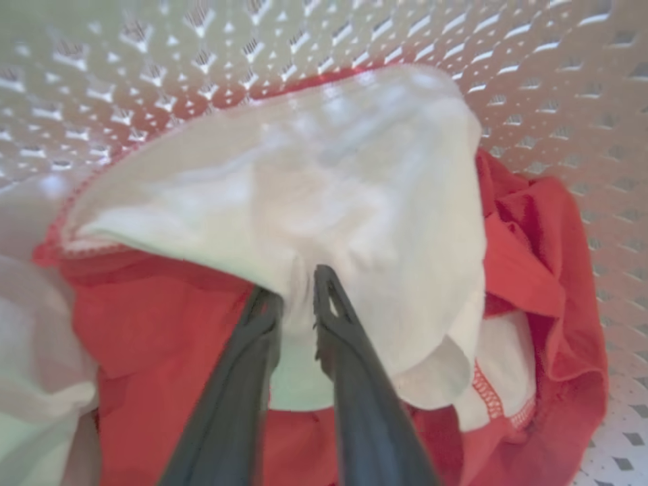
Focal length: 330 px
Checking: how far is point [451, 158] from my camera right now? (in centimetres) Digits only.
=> 9.2
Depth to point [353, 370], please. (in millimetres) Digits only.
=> 68
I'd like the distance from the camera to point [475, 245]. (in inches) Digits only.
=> 3.6
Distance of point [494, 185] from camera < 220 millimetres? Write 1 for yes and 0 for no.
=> 1
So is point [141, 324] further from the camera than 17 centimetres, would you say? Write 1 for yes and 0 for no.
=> 0
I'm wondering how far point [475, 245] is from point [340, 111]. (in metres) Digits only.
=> 0.056
